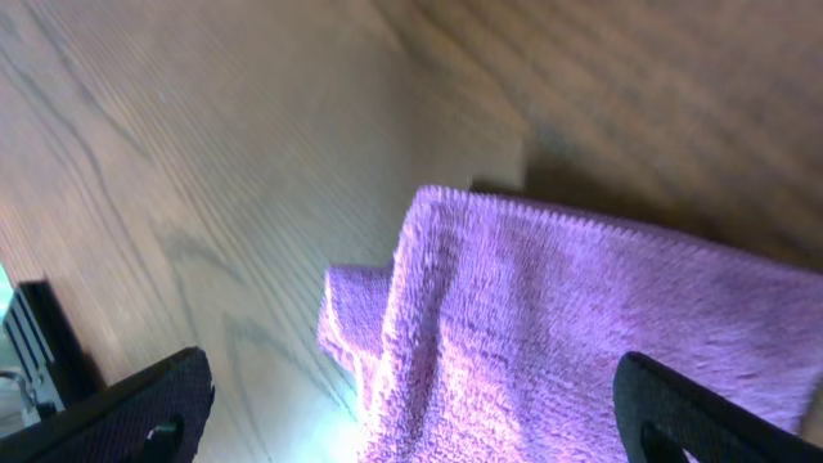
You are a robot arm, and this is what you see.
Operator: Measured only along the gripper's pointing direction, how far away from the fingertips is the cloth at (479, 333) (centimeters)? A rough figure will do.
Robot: 5 cm in the pointing direction.
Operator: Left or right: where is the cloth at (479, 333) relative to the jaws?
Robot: The answer is right.
